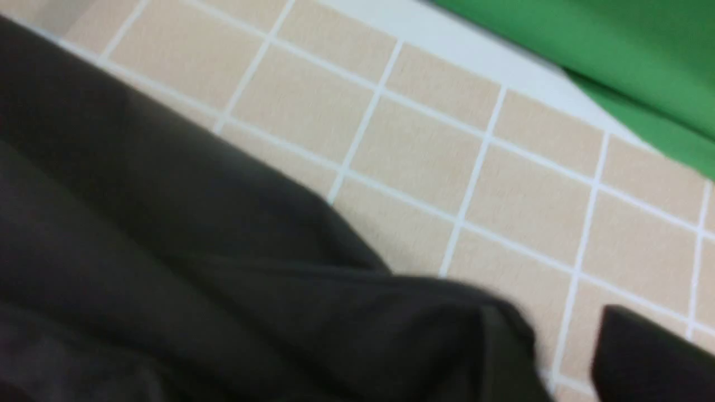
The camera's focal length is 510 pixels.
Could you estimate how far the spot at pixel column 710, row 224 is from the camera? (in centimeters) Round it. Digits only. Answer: 21
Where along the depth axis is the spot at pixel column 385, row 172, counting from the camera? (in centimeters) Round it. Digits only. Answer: 19
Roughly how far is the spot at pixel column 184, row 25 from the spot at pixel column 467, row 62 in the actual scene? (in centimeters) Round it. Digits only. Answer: 12
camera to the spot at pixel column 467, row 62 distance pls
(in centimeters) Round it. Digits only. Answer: 22
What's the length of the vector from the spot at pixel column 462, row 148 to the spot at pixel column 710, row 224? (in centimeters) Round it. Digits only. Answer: 11
